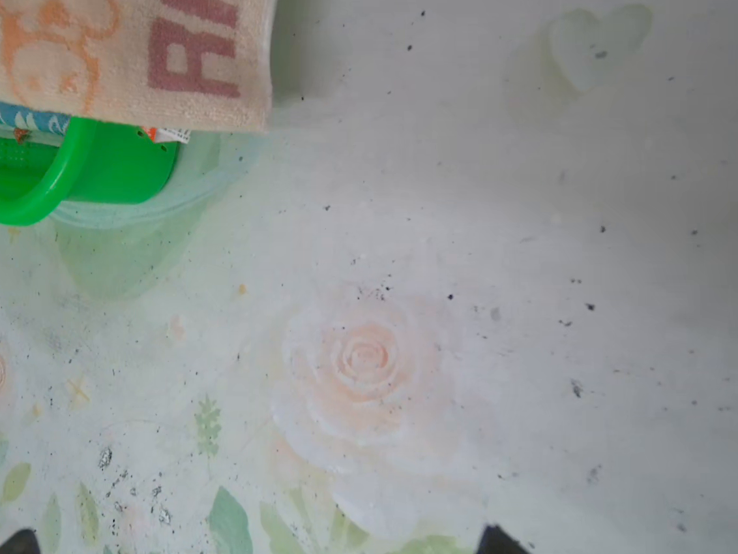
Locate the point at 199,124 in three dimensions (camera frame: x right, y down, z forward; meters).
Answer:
(-0.083, -0.069, 0.203)

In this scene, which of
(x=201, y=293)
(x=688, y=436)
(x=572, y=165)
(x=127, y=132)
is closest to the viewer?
(x=688, y=436)

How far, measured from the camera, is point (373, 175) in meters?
0.239

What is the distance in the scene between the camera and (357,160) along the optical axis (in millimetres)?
243

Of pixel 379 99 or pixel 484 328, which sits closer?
pixel 484 328

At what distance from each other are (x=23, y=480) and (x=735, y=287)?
471 millimetres

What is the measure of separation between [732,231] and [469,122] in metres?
0.101

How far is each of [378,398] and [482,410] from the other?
0.046m

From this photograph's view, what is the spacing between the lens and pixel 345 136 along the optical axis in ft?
0.814

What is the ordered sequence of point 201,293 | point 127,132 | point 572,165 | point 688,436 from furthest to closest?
point 201,293
point 127,132
point 572,165
point 688,436

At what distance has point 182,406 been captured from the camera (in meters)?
0.265

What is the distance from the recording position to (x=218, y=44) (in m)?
0.205

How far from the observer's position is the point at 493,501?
201 mm

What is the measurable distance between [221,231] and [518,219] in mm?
166

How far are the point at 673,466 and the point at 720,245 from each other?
0.075 meters

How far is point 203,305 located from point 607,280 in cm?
20.9

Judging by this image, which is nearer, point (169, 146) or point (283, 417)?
point (283, 417)

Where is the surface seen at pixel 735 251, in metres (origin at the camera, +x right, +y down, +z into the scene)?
(0.120, -0.007, 0.189)

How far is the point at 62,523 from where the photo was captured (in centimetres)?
29.3

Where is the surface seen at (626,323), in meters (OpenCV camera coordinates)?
(0.092, 0.017, 0.196)

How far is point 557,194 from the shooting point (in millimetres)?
210

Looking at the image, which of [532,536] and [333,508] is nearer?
[532,536]

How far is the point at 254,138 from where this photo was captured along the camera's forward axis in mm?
271
